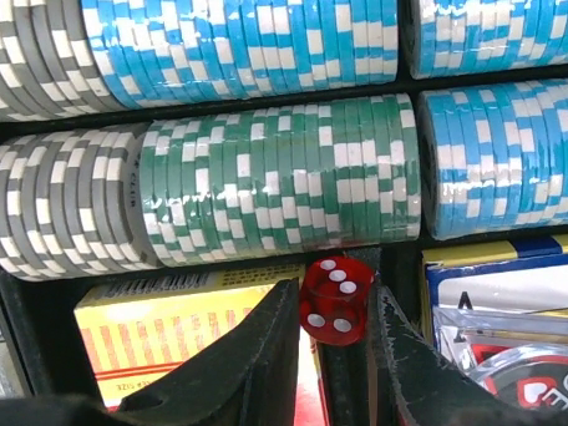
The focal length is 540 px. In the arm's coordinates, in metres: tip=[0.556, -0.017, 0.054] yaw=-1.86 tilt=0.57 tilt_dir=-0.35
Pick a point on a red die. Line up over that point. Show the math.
Red die: pixel (336, 283)
Spot straight below the gripper: (333, 291)
Offset right in the picture ≈ 0.001 m
Offset up in the picture ≈ 0.002 m
Picture right, in the arm's axes = (cos(yaw), sin(yaw)) = (cos(-1.86), sin(-1.86)) = (-0.285, -0.958)
Picture up, in the arm's axes = (-sin(yaw), cos(yaw)) = (0.958, -0.285)
Move = offset right · picture right + offset up · picture up = 0.001 · (-0.285, -0.958) + 0.002 · (0.958, -0.285) = (0.002, -0.002) m
Target = tip + move = (0.556, -0.017) + (0.002, -0.002) = (0.558, -0.019) m
Length of the move = √(0.002² + (-0.002)²) = 0.003 m
Lined up already (within 0.02 m)? 0.003 < 0.02, so yes
